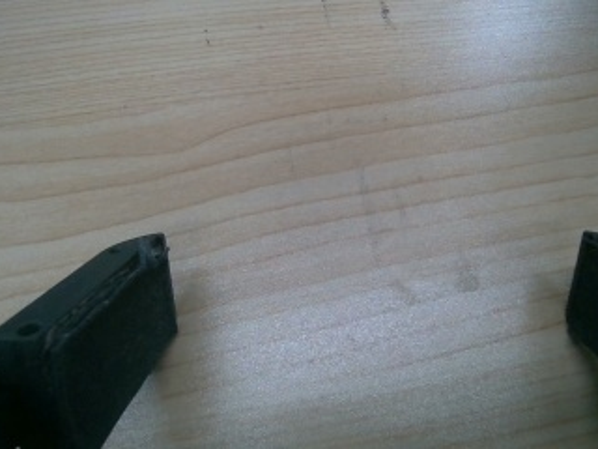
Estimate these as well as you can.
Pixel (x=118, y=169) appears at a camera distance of 133 millimetres.
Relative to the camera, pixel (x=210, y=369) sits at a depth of 106 millimetres.
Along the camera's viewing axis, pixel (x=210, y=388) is 103 millimetres out.
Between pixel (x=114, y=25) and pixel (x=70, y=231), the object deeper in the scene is pixel (x=114, y=25).
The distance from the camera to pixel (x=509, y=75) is 138 millimetres.
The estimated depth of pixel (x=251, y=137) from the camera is 135 millimetres.
